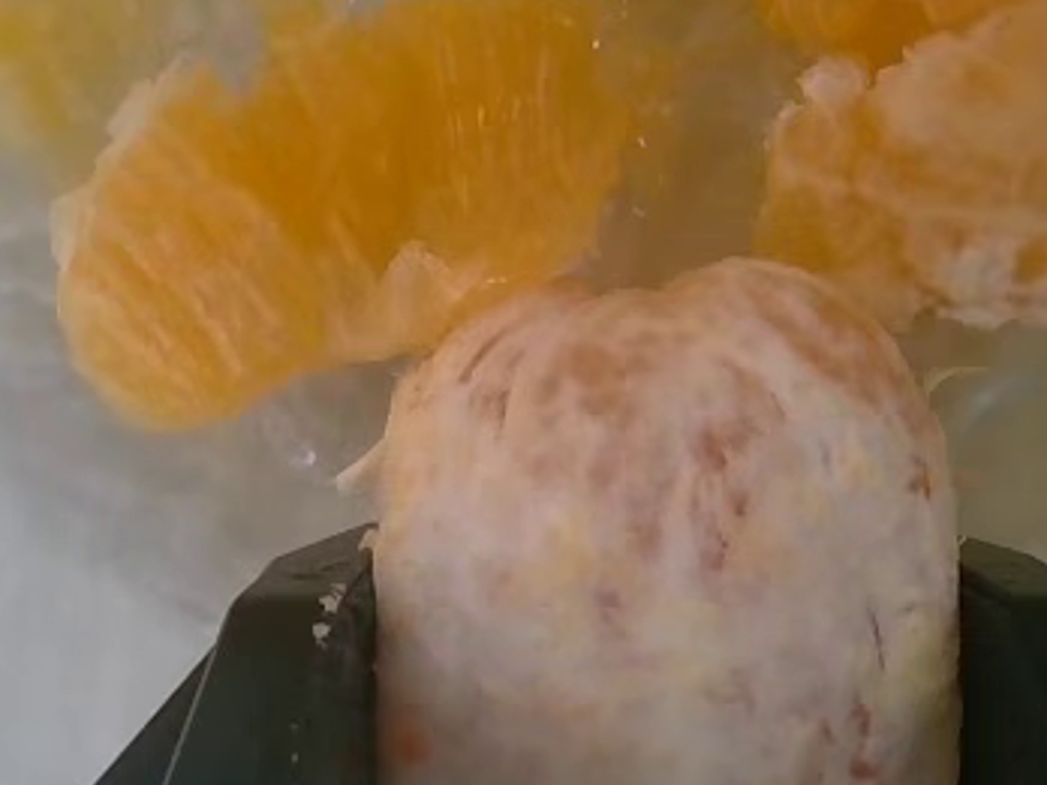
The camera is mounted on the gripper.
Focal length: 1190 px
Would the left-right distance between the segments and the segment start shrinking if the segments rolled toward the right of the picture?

yes

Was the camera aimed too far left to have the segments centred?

no

